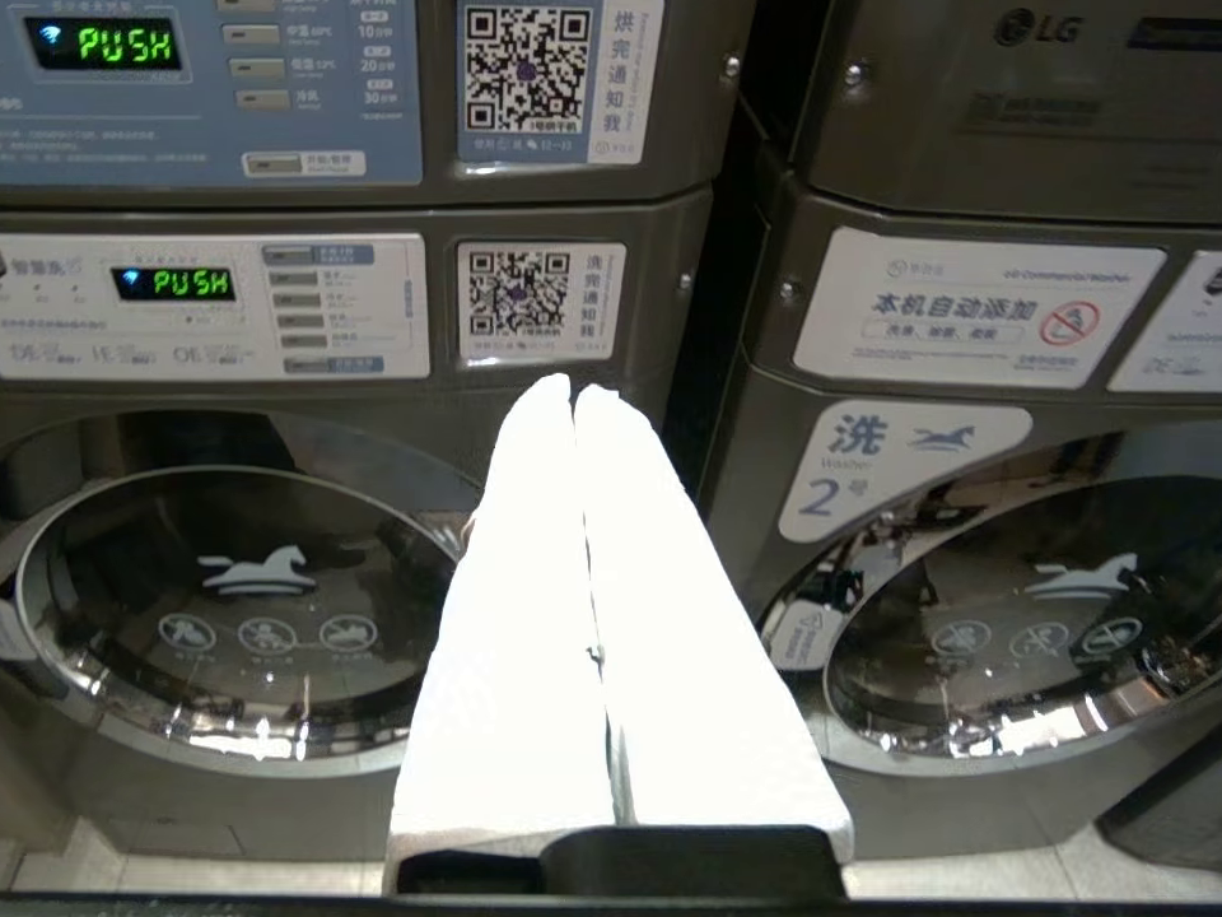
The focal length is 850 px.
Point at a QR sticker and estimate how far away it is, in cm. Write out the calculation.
Position in the image: (526, 49)
Edges: (464, 67), (588, 71)
Span in pixels = √((588 − 464)² + (71 − 67)²) = 124 px
True span ≈ 6.2 cm
Depth = focal length × true span / span in pixels = 850 × 6.2 / 124 = 42.5 cm
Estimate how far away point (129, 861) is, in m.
1.150
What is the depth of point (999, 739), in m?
0.915
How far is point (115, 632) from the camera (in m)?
0.782
